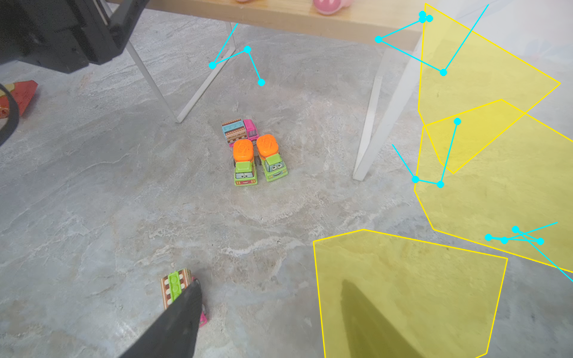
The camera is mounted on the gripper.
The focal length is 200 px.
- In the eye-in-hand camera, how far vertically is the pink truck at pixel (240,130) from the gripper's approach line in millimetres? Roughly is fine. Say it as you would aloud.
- up nineteen millimetres
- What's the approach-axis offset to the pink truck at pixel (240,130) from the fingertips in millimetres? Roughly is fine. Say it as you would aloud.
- two hundred eight millimetres
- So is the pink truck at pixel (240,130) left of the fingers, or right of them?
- left
